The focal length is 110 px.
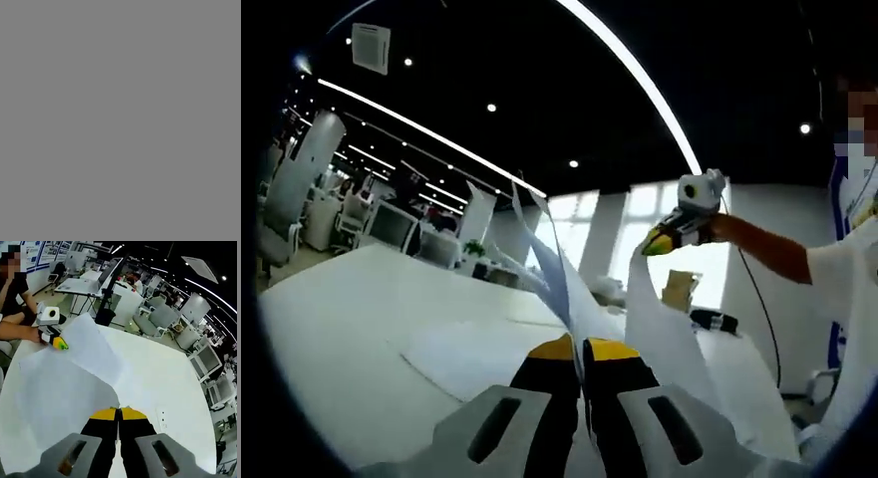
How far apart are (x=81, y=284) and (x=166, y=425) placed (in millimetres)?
911

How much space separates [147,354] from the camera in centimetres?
59.5

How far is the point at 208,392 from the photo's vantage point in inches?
62.50

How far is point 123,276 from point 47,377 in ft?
10.63

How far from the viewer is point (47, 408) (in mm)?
227

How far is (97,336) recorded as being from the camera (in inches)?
10.24

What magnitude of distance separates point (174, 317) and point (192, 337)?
181.4cm

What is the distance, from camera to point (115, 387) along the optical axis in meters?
0.37

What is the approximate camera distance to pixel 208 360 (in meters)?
1.25

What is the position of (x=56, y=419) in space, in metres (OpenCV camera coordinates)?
(-0.167, 0.161, 0.221)

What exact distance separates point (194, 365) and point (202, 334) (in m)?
2.83

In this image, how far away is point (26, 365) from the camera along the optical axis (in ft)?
0.85

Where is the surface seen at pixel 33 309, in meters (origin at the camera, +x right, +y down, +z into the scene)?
(-0.746, -0.444, 0.645)

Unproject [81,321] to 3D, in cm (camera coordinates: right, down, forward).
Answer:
(-9.7, -10.1, 25.8)

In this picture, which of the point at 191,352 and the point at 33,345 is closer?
the point at 33,345

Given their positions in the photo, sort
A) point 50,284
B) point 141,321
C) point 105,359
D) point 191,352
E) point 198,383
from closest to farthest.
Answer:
point 105,359
point 198,383
point 141,321
point 50,284
point 191,352

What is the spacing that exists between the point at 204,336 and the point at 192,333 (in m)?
0.43

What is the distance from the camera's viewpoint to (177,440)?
31.6 centimetres

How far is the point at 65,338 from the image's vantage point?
0.894ft

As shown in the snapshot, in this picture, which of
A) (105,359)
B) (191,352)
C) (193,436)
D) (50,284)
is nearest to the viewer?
(105,359)

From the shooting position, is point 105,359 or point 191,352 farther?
point 191,352

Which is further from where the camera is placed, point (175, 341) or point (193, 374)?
point (175, 341)

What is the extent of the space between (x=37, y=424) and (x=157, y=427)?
40.8cm
